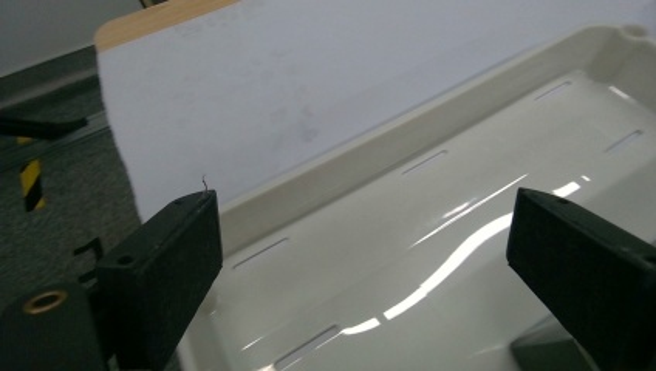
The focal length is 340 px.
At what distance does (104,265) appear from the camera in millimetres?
60

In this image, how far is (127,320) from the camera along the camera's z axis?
0.205 ft

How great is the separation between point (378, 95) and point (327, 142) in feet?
0.19

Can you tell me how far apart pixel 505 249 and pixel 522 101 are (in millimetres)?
116

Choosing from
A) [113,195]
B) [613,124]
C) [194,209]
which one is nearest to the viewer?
[194,209]

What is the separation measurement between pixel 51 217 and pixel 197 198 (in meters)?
1.05

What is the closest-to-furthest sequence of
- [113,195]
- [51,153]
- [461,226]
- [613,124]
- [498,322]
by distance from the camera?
1. [498,322]
2. [461,226]
3. [613,124]
4. [113,195]
5. [51,153]

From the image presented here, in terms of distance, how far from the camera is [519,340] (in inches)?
6.12

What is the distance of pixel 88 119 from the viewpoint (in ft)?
3.39

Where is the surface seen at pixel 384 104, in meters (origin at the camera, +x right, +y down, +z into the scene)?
(0.041, -0.059, 0.245)

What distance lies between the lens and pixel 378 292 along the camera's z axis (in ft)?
0.57

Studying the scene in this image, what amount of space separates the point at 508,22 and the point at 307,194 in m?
0.24

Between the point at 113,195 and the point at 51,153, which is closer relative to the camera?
the point at 113,195

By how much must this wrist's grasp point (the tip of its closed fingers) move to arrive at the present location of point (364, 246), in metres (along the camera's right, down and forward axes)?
(0.011, 0.027, 0.075)

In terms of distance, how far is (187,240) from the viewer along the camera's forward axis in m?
0.08

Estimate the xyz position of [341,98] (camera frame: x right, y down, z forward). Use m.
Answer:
(0.009, -0.065, 0.250)

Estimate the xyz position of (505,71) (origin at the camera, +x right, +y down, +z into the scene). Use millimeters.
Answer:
(109, -70, 206)

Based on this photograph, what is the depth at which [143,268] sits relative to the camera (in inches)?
2.43

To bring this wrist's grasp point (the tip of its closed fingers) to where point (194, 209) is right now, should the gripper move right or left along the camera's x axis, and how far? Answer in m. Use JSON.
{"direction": "left", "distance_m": 0.043}

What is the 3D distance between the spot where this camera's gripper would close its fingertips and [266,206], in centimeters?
7.7

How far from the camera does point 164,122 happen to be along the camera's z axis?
24.7 centimetres

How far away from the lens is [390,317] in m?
0.17

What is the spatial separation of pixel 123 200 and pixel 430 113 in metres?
0.92

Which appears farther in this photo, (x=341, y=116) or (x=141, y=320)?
(x=341, y=116)

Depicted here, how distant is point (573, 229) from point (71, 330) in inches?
3.82

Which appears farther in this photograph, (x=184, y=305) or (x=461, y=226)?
(x=461, y=226)

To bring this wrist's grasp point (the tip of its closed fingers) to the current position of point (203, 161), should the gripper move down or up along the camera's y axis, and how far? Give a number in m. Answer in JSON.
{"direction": "up", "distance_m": 0.024}
